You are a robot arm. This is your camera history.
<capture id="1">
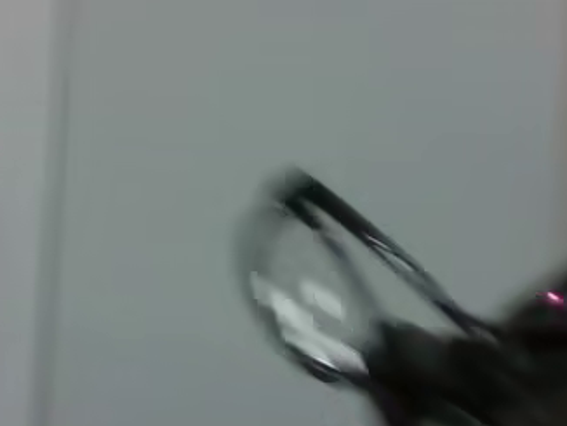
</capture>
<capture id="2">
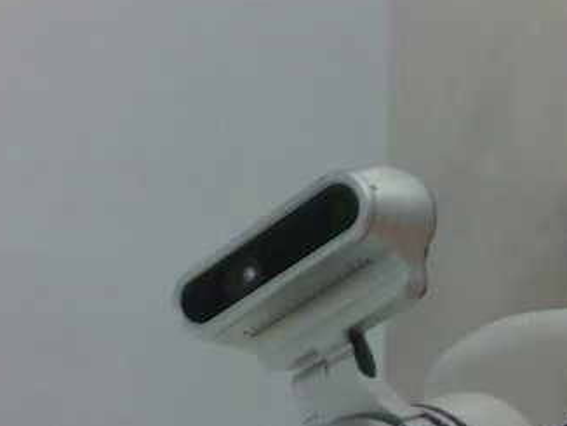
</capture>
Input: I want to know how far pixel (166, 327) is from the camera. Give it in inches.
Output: around 29.8 in
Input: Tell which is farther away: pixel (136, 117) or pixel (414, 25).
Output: pixel (414, 25)
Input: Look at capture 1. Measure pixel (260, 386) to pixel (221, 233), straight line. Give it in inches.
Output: around 4.9 in
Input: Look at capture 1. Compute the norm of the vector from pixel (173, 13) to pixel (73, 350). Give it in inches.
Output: around 11.2 in
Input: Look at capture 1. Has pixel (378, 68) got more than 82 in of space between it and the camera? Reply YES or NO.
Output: NO
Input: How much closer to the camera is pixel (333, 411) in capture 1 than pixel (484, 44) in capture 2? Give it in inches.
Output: 36.9 in
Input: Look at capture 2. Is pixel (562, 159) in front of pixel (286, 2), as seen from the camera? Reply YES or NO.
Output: NO
